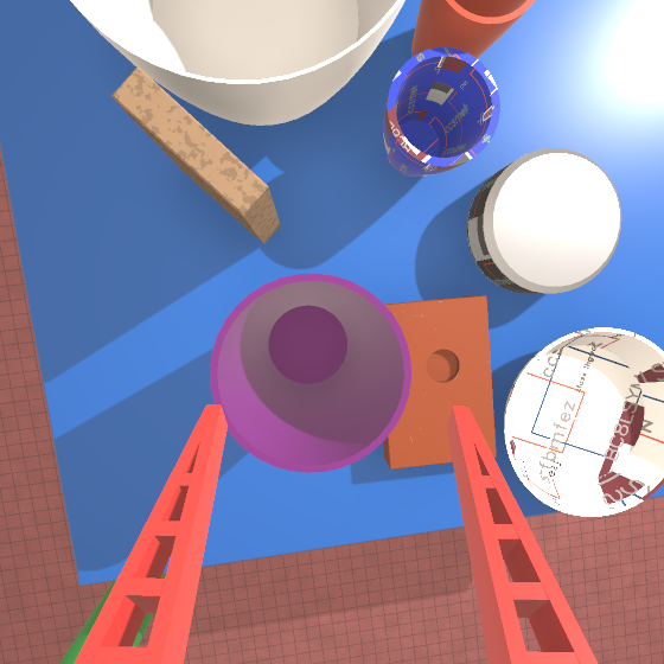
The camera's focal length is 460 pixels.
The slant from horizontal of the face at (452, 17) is 87°.
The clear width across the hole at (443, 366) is 2 centimetres.
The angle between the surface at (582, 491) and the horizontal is 60°.
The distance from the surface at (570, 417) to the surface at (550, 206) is 14 centimetres.
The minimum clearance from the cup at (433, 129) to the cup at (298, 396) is 8 centimetres.
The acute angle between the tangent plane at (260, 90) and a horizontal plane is 87°.
